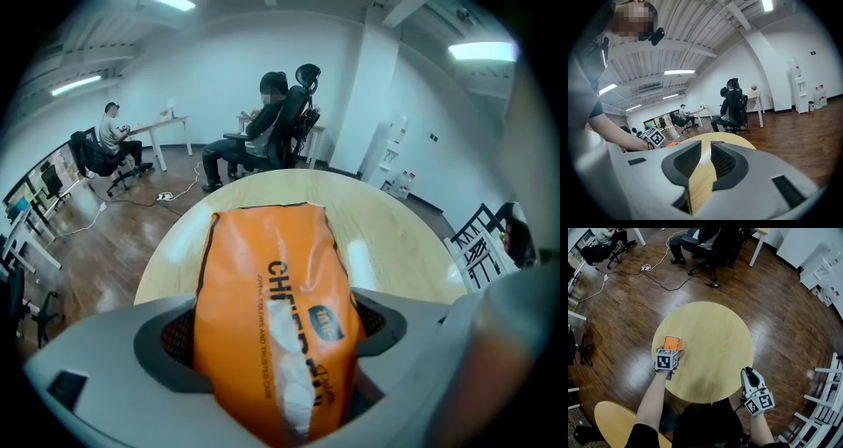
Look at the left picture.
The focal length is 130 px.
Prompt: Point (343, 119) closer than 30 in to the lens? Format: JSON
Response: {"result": false}

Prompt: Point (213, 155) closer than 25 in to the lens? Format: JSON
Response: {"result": false}

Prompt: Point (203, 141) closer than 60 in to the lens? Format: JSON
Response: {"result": false}

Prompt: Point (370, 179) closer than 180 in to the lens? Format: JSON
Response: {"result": true}

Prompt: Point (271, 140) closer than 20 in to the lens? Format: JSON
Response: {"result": false}

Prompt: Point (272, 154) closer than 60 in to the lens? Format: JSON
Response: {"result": true}

